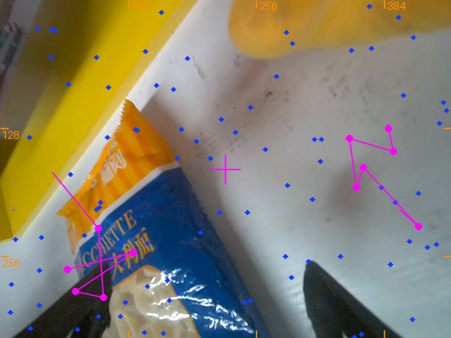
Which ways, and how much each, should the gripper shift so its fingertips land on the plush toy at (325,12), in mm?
44 millimeters to the right, then 99 millimeters up, then 25 millimeters forward.
